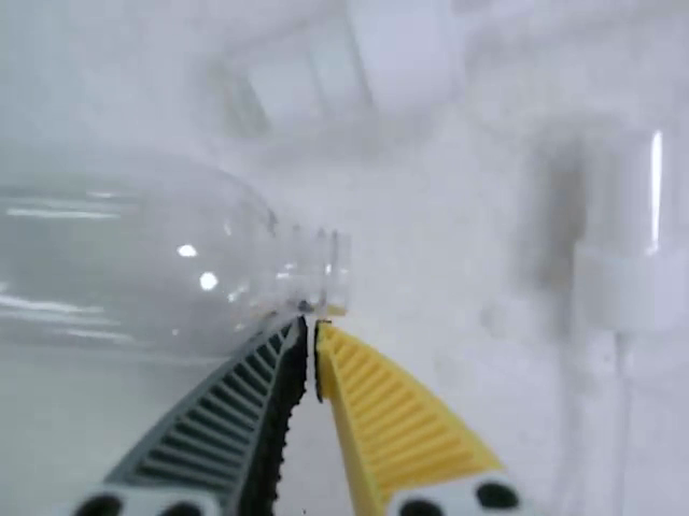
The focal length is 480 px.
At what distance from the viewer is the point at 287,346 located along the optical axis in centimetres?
11.5

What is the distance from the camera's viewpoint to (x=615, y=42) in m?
0.10

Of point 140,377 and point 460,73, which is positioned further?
point 140,377

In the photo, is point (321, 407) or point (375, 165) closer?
point (375, 165)

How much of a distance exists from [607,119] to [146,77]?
4.06 inches

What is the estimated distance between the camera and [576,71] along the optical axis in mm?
106

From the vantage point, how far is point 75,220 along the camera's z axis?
0.12 meters

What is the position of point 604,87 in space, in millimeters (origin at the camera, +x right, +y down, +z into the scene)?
(57, -38, 107)

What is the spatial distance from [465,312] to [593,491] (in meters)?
0.08

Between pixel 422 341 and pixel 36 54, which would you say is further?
pixel 422 341

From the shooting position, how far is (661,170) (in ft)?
0.37

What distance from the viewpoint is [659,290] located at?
0.12 metres

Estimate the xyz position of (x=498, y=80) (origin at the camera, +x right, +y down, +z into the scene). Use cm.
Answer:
(3.3, -4.0, 10.7)

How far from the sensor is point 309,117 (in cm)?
11.1

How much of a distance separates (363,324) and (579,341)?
0.191ft

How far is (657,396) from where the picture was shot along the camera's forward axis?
137mm

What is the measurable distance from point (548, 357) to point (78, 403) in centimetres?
13.7

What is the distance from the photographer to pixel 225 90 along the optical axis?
4.30 inches

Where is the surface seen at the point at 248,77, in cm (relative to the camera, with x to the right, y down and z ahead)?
(-2.2, -4.1, 10.8)

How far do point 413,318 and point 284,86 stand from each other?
0.219 ft

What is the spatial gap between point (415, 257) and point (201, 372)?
0.230 ft
